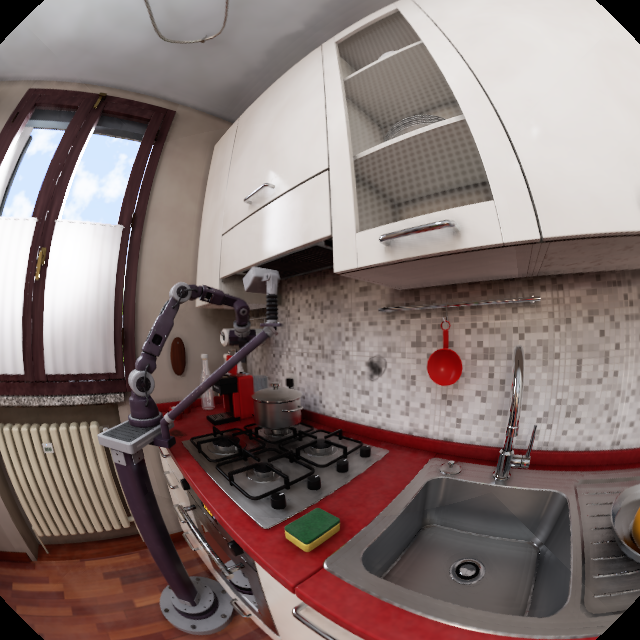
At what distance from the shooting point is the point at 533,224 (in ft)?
0.911

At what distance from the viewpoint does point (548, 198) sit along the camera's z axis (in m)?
0.252

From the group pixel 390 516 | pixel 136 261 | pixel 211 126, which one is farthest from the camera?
pixel 211 126

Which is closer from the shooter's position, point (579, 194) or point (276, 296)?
point (579, 194)

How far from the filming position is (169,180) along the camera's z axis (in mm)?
1108

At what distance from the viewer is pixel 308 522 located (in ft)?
1.248

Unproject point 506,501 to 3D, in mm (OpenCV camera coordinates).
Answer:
(466, 453, 397)

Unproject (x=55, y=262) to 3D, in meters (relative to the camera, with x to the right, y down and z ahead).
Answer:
(-1.172, -0.255, 0.667)

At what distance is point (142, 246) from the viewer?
1.030m

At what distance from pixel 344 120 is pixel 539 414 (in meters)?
0.962

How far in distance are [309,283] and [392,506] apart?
898 mm

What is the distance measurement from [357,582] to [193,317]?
4.293 feet

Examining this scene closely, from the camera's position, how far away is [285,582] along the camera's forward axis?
0.250 m

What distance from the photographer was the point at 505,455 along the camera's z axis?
0.450m

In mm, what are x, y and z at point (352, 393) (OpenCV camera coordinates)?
(123, 279, 933)

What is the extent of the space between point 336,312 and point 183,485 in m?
0.840

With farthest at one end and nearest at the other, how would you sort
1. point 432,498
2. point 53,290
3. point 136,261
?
point 136,261
point 53,290
point 432,498

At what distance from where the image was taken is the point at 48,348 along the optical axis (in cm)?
64.3

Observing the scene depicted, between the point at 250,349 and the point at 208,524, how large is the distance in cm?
57.5

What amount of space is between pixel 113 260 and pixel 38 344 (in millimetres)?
542

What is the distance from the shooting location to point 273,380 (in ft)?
4.202

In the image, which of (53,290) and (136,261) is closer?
(53,290)

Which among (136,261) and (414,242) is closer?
(414,242)
